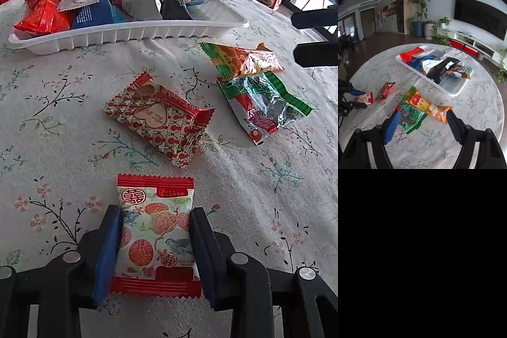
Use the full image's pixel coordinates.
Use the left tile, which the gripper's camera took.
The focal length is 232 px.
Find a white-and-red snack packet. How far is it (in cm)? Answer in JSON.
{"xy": [153, 234], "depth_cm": 10.7}
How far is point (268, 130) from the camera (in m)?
0.163
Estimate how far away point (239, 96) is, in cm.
17.2
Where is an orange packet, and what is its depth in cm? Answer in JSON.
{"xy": [241, 59], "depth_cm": 18.3}
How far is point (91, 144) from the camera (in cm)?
15.4
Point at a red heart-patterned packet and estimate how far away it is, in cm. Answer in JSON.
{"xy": [158, 120], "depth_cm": 15.1}
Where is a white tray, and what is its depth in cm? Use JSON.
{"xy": [125, 33], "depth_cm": 21.1}
